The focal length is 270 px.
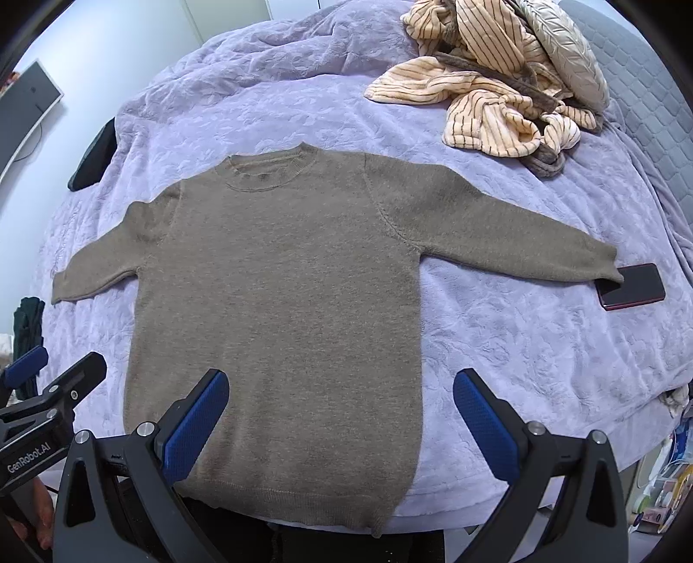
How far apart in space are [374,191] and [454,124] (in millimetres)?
216

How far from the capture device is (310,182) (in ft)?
1.153

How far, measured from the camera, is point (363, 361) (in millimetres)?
259

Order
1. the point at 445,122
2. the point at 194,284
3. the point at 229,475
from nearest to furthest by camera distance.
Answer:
the point at 229,475 < the point at 194,284 < the point at 445,122

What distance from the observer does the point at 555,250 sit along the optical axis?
0.934 feet

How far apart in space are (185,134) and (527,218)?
66.9 centimetres

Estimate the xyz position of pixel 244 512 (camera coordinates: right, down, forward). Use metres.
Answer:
(-0.113, 0.253, 0.219)

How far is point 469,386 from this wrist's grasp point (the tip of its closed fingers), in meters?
0.062

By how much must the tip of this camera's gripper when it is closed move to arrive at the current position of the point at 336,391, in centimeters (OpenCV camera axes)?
(-0.6, 5.8, 12.0)

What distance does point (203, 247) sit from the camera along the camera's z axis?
33.0 centimetres

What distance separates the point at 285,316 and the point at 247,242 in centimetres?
11.6

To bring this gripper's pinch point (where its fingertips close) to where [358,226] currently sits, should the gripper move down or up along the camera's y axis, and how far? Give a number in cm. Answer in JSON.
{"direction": "up", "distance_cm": 12.0}

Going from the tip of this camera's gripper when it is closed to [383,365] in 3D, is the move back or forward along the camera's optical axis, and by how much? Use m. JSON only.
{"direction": "forward", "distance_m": 0.127}

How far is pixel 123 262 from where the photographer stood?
342 mm

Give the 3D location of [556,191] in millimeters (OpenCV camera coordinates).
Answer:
(374, -180, 325)

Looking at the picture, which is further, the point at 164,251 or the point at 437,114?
the point at 437,114

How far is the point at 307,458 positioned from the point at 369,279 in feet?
0.662

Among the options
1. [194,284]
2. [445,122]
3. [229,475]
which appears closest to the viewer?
[229,475]

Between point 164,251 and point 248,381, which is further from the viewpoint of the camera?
point 164,251

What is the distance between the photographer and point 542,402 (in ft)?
0.751

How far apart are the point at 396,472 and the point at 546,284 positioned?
294 mm

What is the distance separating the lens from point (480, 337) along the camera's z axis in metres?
0.266

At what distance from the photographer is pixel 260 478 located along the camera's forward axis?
0.716ft

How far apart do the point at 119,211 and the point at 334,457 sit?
568mm

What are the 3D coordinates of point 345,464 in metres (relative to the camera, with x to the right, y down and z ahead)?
(0.004, 0.167, 0.225)

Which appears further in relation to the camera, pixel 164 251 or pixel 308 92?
pixel 308 92

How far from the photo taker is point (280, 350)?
27.2cm
